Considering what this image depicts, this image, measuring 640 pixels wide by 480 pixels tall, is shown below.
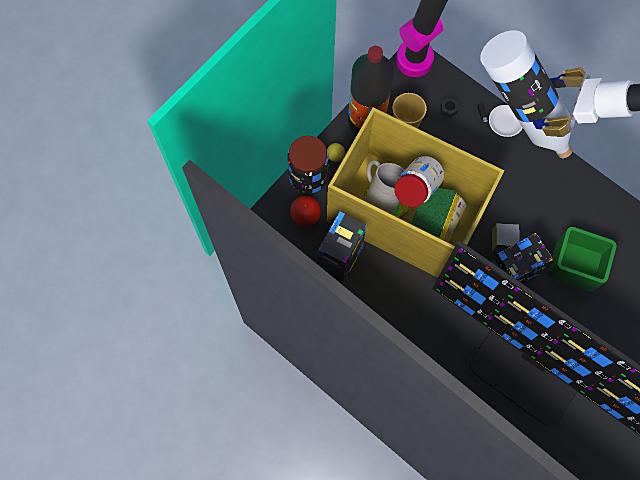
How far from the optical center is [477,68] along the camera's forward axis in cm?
299.5

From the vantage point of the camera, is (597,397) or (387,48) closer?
(597,397)

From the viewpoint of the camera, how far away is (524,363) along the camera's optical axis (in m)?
1.788

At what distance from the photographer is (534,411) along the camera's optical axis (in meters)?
1.758

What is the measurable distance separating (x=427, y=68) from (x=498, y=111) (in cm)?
19.6

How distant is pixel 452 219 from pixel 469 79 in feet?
1.285

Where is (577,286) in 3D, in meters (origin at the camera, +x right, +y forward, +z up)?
(0.569, 1.843, -0.103)

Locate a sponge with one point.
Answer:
(436,212)

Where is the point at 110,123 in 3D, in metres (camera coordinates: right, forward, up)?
(-0.734, 2.923, 0.408)

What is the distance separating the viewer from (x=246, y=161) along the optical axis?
245.5 cm

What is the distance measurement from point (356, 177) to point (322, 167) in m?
0.142

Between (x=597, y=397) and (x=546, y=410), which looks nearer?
(x=597, y=397)

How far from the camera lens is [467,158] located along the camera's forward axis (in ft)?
5.623

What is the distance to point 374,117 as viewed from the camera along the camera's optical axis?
176.0 centimetres

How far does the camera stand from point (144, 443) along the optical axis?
2.597 metres

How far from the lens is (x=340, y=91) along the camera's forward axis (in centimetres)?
296.5

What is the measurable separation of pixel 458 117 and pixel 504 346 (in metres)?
0.552

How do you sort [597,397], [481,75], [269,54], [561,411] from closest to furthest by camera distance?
1. [597,397]
2. [561,411]
3. [269,54]
4. [481,75]

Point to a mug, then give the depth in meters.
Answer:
(381, 191), 1.734 meters
